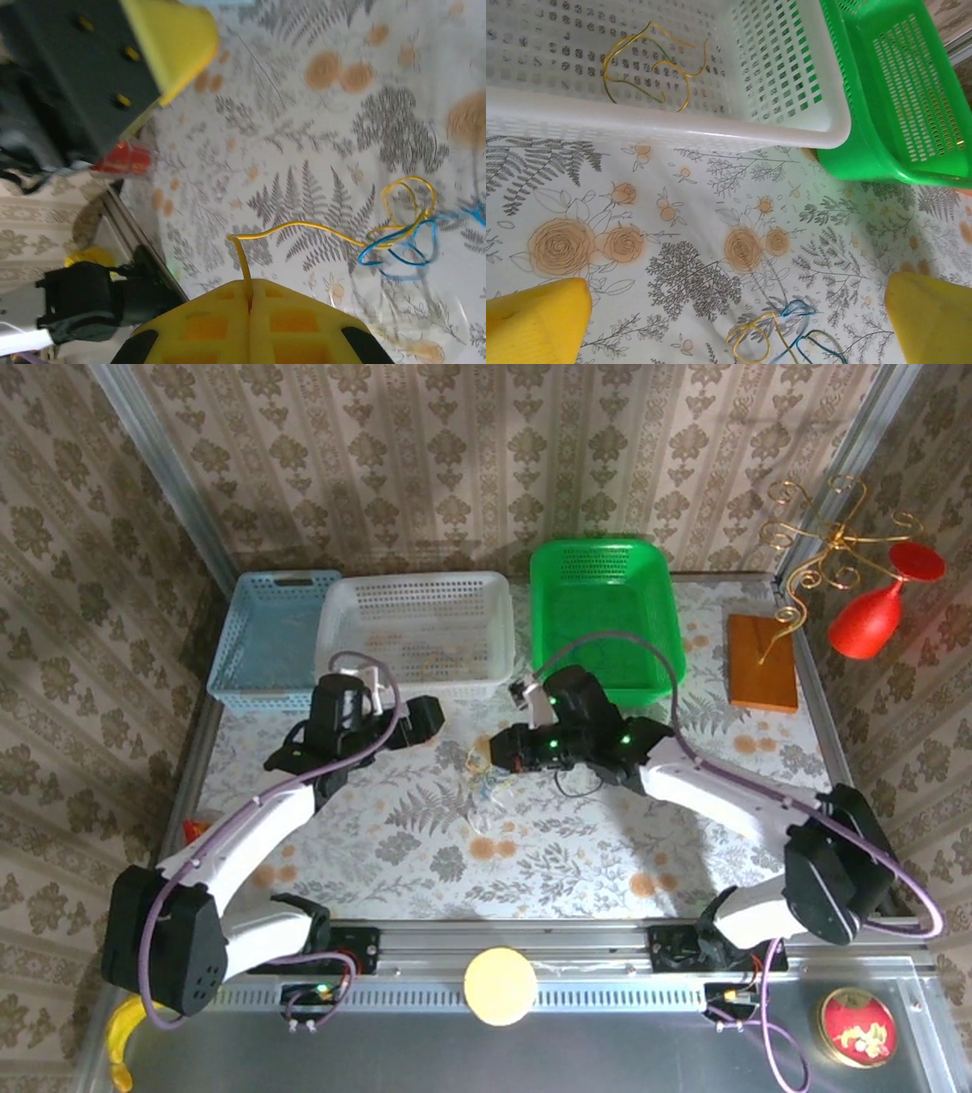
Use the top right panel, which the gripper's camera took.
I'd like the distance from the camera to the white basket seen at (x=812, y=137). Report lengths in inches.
Roughly 8.2in
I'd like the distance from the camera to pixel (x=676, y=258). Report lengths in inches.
Roughly 9.4in
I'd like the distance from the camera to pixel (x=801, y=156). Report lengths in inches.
Roughly 14.0in
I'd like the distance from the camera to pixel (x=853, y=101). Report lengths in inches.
Roughly 11.2in
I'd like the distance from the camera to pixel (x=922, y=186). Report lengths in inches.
Roughly 19.1in
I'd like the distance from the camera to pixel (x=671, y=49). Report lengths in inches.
Roughly 11.9in
